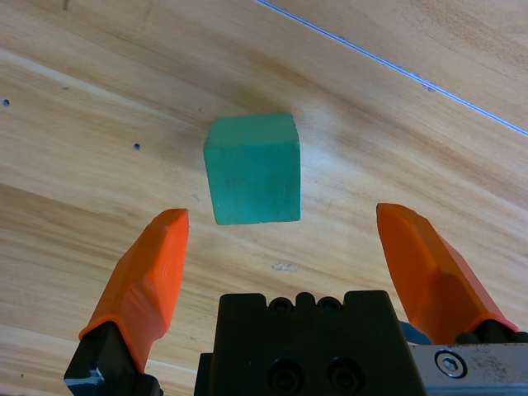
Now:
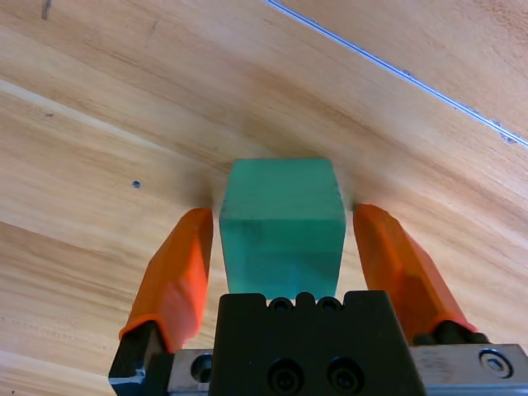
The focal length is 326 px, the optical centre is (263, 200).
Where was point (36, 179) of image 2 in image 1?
[53, 147]
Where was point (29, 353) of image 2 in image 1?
[39, 329]
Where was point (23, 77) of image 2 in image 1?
[46, 58]
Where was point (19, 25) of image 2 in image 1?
[45, 16]
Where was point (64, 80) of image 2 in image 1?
[79, 58]
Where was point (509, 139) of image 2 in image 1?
[429, 89]
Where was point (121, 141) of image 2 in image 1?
[124, 108]
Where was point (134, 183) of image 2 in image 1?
[135, 146]
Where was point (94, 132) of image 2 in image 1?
[102, 101]
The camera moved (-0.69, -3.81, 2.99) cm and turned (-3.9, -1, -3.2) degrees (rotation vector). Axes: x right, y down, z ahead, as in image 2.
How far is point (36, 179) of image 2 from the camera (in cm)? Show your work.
Match in image 1: (53, 147)
Lens distortion: small
With the camera's turn undone = (53, 147) rotated by (3.9, 1, 3.2) degrees = (62, 113)
Disparity in y = 113 − 179 = -66 px
Pixels from centre = 113 − 200 = -87 px
Depth = (focal length × move down − pixels from centre × move ahead) / disparity = (326 × (-3.81) − (-87) × 2.99) / (-66) = (-1242.06 − (-260.13)) / (-66) = -981.93 / (-66) = 14.9 cm
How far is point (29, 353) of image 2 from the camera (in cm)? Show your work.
Match in image 1: (39, 329)
Lens distortion: small
With the camera's turn undone = (39, 329) rotated by (3.9, 1, 3.2) degrees = (46, 291)
Disparity in y = 291 − 353 = -62 px
Pixels from centre = 291 − 200 = 91 px
Depth = (focal length × move down − pixels from centre × move ahead) / disparity = (326 × (-3.81) − 91 × 2.99) / (-62) = (-1242.06 − 272.09) / (-62) = -1514.15 / (-62) = 24.4 cm
